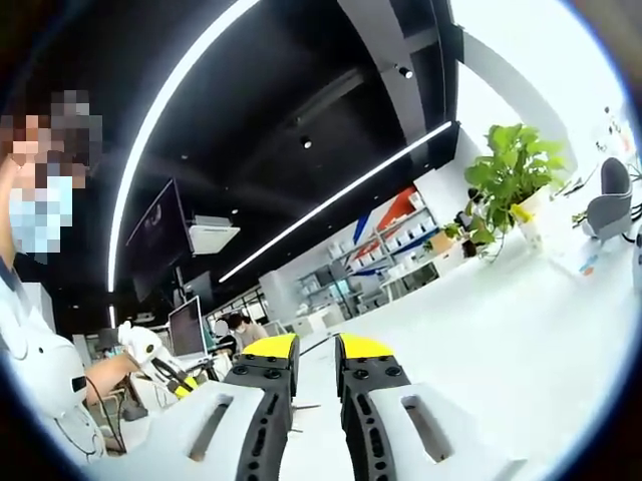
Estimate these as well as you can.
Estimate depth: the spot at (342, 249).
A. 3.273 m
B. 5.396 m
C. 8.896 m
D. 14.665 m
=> B
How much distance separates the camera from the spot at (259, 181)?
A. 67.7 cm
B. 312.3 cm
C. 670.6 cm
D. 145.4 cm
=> B
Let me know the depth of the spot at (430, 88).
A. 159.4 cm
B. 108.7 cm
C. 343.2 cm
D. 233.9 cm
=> D
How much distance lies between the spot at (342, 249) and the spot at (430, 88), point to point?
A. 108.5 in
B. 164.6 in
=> B
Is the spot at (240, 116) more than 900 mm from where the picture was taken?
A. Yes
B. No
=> A
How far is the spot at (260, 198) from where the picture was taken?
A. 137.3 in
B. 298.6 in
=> A
